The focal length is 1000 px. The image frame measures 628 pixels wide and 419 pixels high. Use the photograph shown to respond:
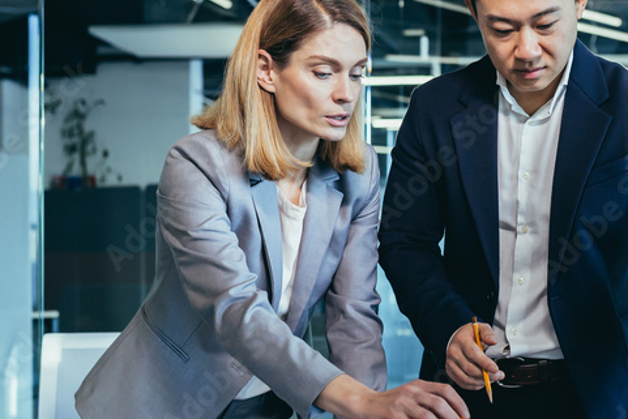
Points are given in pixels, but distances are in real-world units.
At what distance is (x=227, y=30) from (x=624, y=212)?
7.60 feet

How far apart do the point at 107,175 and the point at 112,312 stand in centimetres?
54

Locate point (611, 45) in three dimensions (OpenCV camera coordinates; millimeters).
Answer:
(1109, -614, 3717)

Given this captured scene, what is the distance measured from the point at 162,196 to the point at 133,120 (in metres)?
2.15

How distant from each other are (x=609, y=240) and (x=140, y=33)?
97.4 inches

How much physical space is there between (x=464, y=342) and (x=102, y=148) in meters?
2.52

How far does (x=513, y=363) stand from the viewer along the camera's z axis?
6.04ft

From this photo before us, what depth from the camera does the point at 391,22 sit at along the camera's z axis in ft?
12.3

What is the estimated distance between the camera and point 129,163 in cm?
387

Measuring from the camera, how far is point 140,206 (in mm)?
3870

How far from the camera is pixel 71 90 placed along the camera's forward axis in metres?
3.88

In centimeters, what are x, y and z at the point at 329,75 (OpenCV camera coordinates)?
(3, -24, 178)

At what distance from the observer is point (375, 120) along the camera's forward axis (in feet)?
12.2

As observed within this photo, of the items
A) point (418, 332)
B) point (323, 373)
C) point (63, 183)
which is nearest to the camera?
point (323, 373)

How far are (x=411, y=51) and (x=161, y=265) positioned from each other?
2139mm

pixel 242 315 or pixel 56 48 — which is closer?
pixel 242 315

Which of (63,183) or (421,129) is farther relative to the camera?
(63,183)

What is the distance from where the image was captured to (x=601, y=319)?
1808 millimetres

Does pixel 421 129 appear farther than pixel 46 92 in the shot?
No

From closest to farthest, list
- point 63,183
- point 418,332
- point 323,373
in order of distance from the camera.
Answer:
point 323,373 < point 418,332 < point 63,183

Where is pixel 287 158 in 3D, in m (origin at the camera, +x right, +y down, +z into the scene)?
(-0.05, -0.09, 1.81)

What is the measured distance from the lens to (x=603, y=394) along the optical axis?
1.79 m

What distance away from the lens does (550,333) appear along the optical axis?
1.83m
